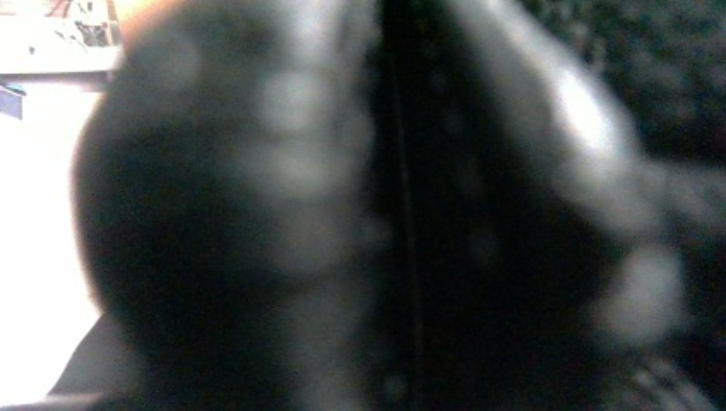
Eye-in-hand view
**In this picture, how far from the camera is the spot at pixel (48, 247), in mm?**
roughly 332 mm

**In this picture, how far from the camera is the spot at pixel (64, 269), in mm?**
roughly 318 mm

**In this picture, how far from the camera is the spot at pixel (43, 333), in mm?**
roughly 276 mm

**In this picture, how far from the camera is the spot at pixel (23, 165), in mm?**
roughly 399 mm

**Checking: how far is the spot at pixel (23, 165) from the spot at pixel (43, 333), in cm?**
roughly 22.5 cm

